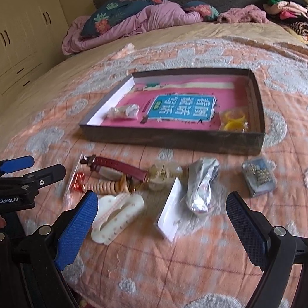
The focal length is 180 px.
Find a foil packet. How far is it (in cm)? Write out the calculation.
Location: (200, 185)
Endpoints: (187, 182), (210, 187)
Apparent size = sqrt((210 - 187)^2 + (187 - 182)^2) = 24 px
Physical size ≈ 2.7 cm
Depth = focal length * physical size / apparent size = 180 * 2.7 / 24 = 20.3 cm
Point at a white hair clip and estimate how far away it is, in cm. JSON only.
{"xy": [116, 214], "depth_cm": 18.8}
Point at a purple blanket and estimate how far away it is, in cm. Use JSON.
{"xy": [134, 24], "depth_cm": 129.0}
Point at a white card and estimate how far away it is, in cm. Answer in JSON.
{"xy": [171, 210], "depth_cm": 17.4}
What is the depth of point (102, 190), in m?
0.23
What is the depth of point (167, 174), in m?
0.22
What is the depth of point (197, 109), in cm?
31.8
